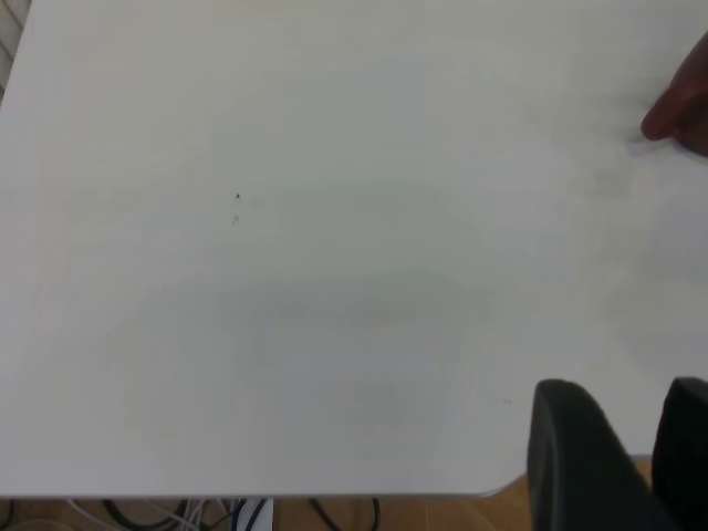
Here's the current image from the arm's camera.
The camera is separated from the cup near (684, 110) by 52.1 cm.
Relative to the camera, the surface at (603, 217) sits at a depth of 53.6 cm.
From where the picture was taken, the surface at (350, 301) is about 51.1 cm away.
The scene depth at the surface at (126, 169) is 57.2 cm.
The distance separating the cup near (684, 110) and the surface at (672, 318) is roughly 16.0 cm.
The surface at (512, 239) and the surface at (312, 436) are 21.5 cm apart.
